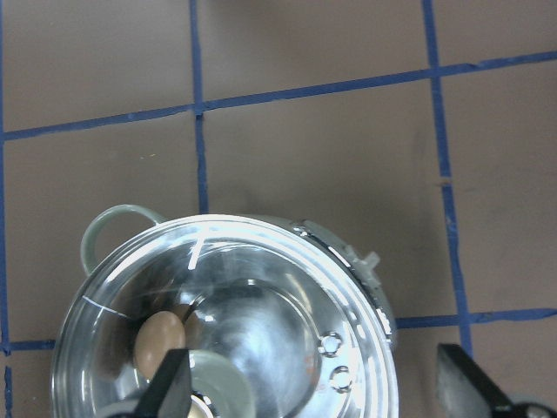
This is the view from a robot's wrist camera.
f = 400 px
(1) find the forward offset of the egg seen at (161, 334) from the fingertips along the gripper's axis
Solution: 17.8 cm.
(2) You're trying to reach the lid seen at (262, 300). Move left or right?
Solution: Left.
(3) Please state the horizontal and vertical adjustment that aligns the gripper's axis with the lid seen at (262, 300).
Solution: 2.9 cm to the left; 4.7 cm down.
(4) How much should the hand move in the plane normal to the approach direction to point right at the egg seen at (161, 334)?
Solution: 11.4 cm to the left; 7.0 cm down.
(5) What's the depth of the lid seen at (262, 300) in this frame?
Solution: 36.3 cm.
